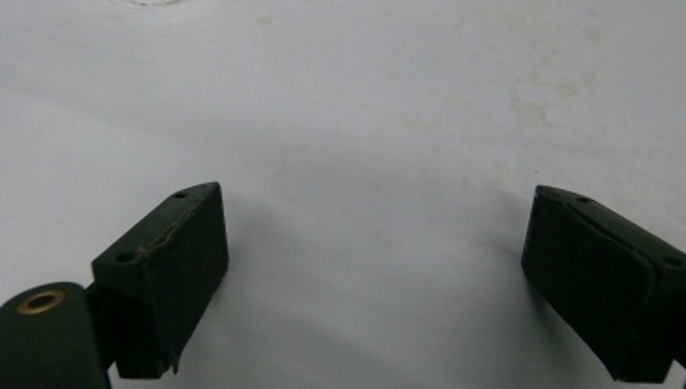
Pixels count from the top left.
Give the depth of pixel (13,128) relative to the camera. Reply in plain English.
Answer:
Depth: 0.122 meters.
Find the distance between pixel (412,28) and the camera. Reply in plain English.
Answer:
Its depth is about 0.147 meters.
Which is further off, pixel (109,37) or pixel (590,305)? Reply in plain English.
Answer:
My answer is pixel (109,37).
